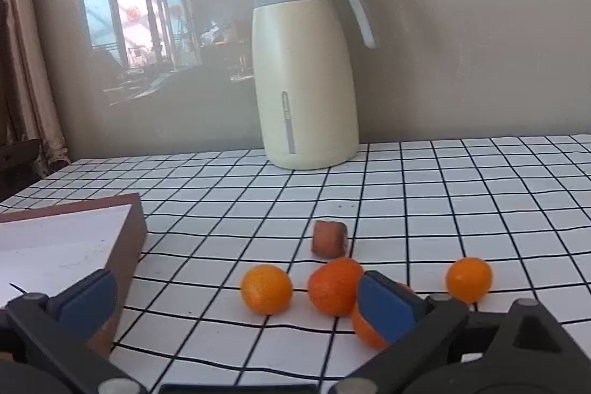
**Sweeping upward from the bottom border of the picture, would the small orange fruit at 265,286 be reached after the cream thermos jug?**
No.

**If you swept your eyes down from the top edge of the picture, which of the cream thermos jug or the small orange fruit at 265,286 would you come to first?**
The cream thermos jug.

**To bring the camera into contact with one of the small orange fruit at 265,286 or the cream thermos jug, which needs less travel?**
The small orange fruit.

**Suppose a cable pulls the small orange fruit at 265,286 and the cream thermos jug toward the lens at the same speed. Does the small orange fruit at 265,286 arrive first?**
Yes.

